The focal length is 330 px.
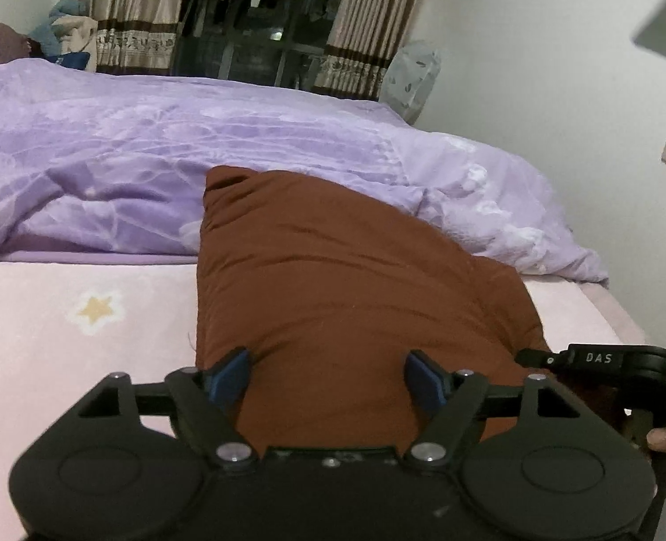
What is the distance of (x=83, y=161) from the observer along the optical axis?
0.944 feet

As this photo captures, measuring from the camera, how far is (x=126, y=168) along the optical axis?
1.020ft

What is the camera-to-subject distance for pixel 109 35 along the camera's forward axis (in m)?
1.276

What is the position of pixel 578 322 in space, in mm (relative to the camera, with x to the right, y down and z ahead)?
(385, 80, 409)

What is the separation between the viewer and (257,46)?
2.531 meters

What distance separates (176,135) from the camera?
0.421 m

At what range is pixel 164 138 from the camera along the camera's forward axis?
41.2 cm

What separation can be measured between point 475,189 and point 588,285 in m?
0.321

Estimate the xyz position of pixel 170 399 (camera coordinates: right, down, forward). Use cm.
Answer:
(-4.7, 3.7, 8.3)

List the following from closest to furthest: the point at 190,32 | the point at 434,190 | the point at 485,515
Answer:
the point at 485,515
the point at 434,190
the point at 190,32

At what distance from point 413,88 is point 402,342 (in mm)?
2331

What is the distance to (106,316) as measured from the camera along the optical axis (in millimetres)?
226

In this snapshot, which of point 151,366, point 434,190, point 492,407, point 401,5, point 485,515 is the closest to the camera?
point 485,515

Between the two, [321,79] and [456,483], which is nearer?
[456,483]

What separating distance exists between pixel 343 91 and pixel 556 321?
2198mm

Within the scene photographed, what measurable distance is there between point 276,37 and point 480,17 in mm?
1890

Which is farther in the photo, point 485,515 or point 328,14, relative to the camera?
point 328,14

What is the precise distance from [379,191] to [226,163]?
186 millimetres

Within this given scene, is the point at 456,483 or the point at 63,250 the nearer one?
the point at 456,483

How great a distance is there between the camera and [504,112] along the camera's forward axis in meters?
1.459

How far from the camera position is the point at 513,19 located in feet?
4.096

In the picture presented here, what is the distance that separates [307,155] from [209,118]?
17.6cm

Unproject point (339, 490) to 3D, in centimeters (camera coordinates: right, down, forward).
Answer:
(0.1, 3.8, 4.9)
